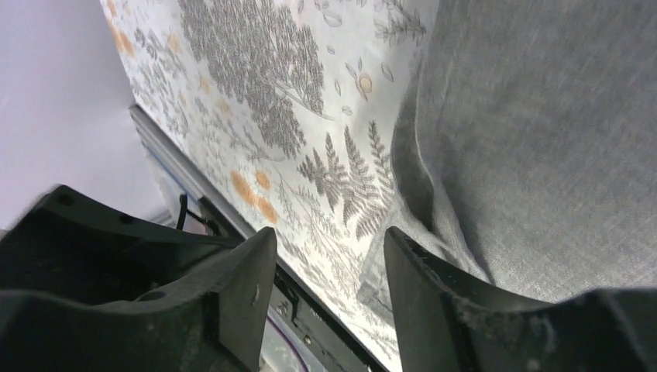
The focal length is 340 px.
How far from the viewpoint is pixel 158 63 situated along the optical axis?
33.3 cm

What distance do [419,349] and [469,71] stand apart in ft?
0.302

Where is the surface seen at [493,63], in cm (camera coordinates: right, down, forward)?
(5.3, -4.1, 10.9)

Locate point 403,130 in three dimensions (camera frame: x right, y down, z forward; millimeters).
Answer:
(32, -27, 150)

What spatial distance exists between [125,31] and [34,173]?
0.963 feet

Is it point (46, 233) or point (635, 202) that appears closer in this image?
point (635, 202)

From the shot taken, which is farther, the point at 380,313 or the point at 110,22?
the point at 110,22

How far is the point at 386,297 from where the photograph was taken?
0.781 feet

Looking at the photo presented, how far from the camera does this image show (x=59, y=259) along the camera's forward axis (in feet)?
0.593

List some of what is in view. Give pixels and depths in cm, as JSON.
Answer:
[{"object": "napkin", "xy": [542, 132], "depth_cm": 10.9}]

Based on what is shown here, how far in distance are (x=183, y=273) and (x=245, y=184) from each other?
0.136 metres

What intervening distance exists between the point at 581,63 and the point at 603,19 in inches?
0.45

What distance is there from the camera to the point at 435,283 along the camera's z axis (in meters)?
0.081

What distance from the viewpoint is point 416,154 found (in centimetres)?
15.1

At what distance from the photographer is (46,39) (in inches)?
15.78

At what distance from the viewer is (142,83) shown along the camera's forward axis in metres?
0.407

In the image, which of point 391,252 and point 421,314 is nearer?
point 421,314

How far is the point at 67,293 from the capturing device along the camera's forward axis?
17.6 centimetres
